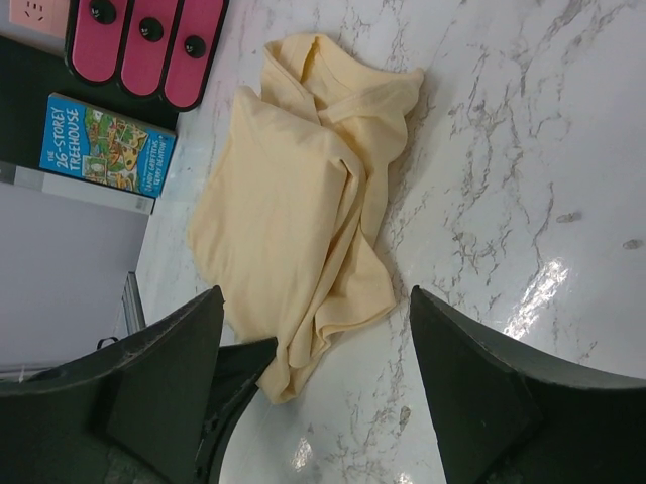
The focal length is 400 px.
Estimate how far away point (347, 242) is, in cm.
26.8
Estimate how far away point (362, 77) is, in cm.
29.6
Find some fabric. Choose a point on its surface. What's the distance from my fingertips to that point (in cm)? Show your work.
Where the fingertips would meet: at (316, 298), depth ≈ 14.9 cm
Fabric: at (288, 216), depth ≈ 30.7 cm
Ahead = object depth - fingertip depth = 30.7 - 14.9 = 15.8 cm
Right of the fingertips ≈ -2.4 cm
Down from the fingertips ≈ -4.1 cm
Straight-line distance = sqrt(ahead^2 + right^2 + down^2) = sqrt(15.8^2 + (-2.4)^2 + (-4.1)^2) = 16.5 cm
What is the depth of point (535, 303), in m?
0.18
